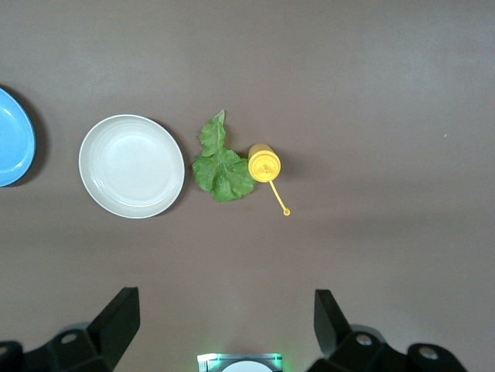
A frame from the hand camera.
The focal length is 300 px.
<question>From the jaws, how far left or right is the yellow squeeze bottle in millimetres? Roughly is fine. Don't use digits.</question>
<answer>right by thirty-five millimetres</answer>
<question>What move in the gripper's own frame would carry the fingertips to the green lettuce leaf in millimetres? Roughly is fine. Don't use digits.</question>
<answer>left by thirty-nine millimetres / up by forty-three millimetres / forward by four hundred twelve millimetres</answer>
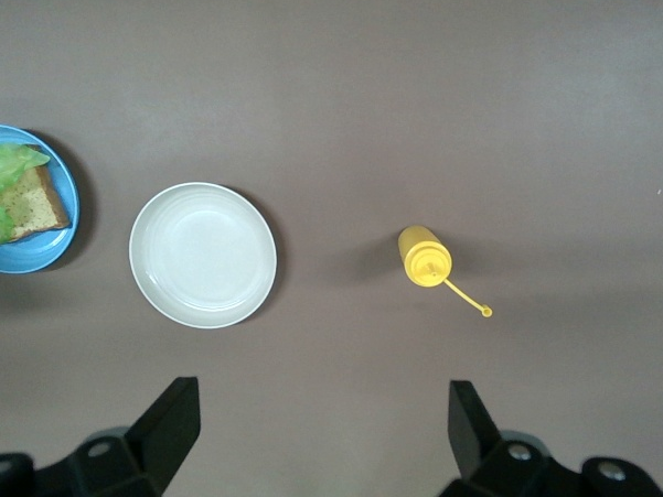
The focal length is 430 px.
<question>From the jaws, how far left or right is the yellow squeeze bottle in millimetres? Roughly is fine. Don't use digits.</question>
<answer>right by eighty-three millimetres</answer>
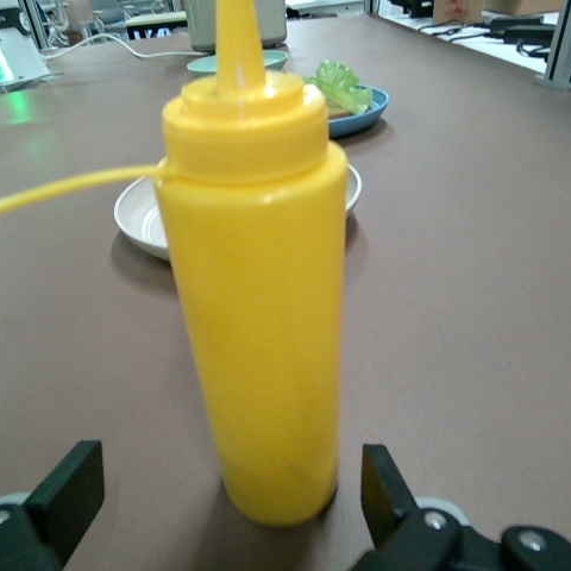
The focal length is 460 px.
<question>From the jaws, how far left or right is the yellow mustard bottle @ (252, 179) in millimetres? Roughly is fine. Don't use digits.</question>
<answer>right by seven millimetres</answer>
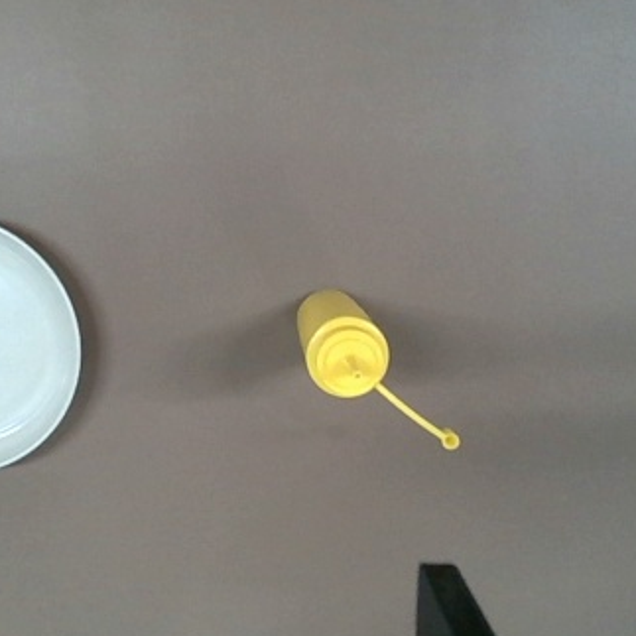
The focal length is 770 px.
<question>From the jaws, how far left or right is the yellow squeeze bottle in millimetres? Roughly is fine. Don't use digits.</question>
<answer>right by sixty-seven millimetres</answer>
